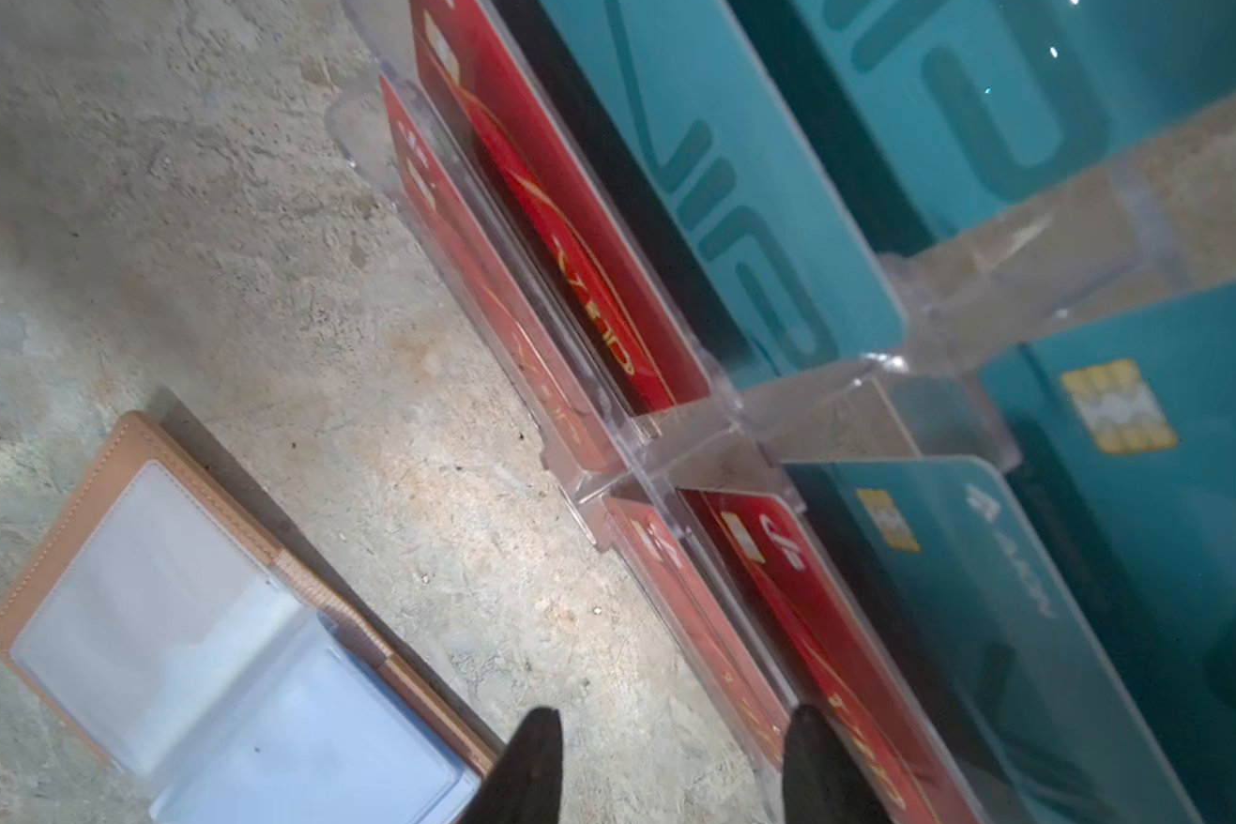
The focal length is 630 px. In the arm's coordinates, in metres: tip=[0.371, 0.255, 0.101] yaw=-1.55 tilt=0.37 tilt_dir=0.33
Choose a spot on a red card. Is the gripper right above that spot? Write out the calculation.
Red card: at (469, 68)
Spot straight below the gripper: (681, 589)
Error right in the picture ≈ -0.036 m
Error up in the picture ≈ 0.100 m
Picture right, in the arm's axes = (cos(yaw), sin(yaw)) = (cos(-1.55), sin(-1.55)) = (0.021, -1.000)
Picture up, in the arm's axes = (-sin(yaw), cos(yaw)) = (1.000, 0.021)
Move = error right · picture right + error up · picture up = -0.036 · (0.021, -1.000) + 0.100 · (1.000, 0.021) = (0.099, 0.038) m
Target = tip + move = (0.371, 0.255) + (0.099, 0.038) = (0.470, 0.293) m
Distance to move = √(0.099² + 0.038²) = 0.106 m
Lined up (within 0.02 m)? 0.106 ≥ 0.02, so no
